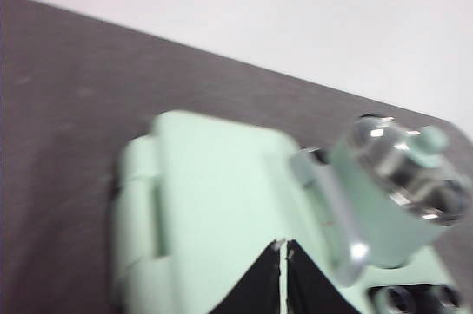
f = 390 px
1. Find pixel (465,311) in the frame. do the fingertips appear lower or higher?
higher
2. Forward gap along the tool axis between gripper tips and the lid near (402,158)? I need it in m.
0.290 m
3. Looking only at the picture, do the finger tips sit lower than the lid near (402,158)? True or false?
true
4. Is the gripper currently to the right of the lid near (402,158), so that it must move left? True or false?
false
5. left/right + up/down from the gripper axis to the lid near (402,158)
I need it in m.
0.125 m to the right, then 0.076 m down
